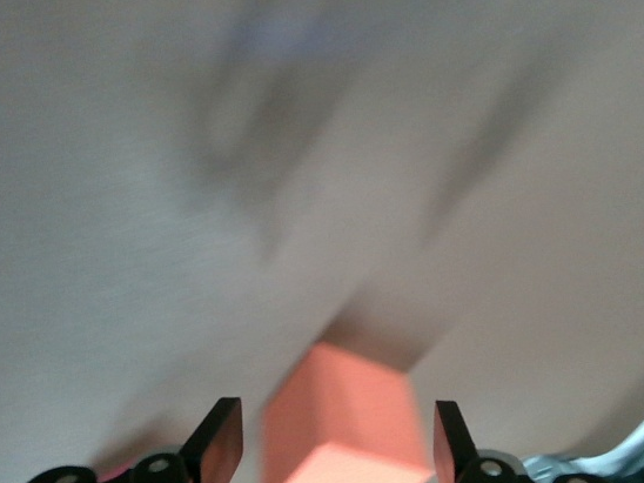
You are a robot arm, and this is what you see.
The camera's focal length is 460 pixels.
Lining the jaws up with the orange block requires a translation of 0.1cm right and 2.1cm down.
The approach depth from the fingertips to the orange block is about 2.7cm.
